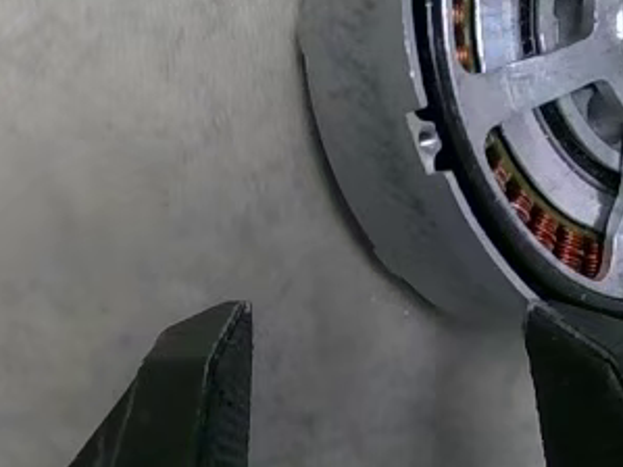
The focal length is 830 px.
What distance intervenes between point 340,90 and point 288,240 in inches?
0.85

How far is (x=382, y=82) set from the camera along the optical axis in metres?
0.10

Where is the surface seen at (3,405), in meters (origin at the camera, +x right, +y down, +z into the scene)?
(-0.036, 0.020, 0.094)

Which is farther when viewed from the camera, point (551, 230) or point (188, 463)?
point (551, 230)

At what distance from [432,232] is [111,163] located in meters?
0.04

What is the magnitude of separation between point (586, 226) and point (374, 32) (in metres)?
0.04

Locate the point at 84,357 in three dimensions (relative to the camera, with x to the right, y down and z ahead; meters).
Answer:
(-0.027, 0.015, 0.099)

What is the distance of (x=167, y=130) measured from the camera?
10.5 centimetres

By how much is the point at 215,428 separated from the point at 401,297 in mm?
55

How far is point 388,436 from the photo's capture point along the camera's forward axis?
0.394ft

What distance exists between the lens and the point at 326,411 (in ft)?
0.38

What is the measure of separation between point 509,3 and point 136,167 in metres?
0.05

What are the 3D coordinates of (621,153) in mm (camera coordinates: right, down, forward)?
(43, -11, 116)

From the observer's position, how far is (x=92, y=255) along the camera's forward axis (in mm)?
100

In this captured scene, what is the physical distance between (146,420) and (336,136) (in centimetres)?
5.2

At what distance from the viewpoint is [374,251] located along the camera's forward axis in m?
0.12

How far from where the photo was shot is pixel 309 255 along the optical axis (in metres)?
0.12

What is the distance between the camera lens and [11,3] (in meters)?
0.10

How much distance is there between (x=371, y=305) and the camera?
0.12m

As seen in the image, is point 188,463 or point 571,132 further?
point 571,132
